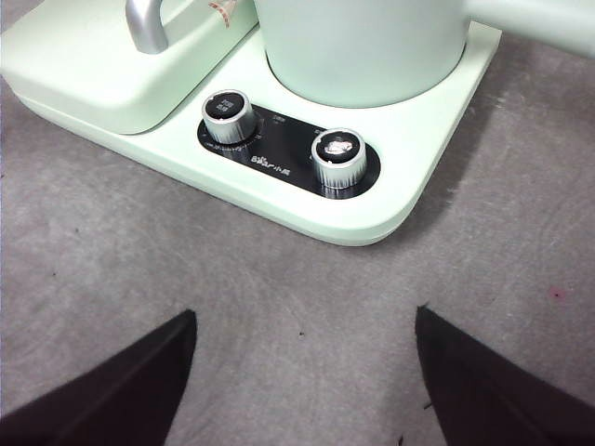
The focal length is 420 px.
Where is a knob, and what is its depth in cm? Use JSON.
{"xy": [228, 113], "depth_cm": 28.0}
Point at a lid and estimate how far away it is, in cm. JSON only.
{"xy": [72, 60], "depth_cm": 30.6}
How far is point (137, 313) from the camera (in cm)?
29.1
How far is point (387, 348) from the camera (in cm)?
25.9
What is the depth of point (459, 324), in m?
0.262
